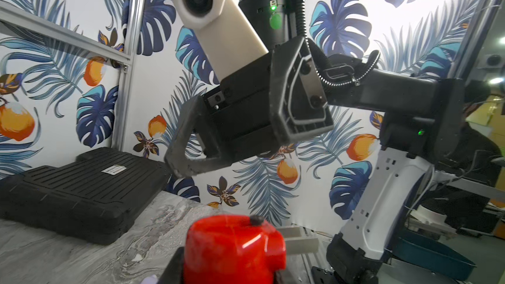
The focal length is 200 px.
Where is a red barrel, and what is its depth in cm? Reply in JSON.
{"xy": [235, 253], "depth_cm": 6.6}
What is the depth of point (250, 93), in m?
0.17
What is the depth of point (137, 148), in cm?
76.4
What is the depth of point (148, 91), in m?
0.72
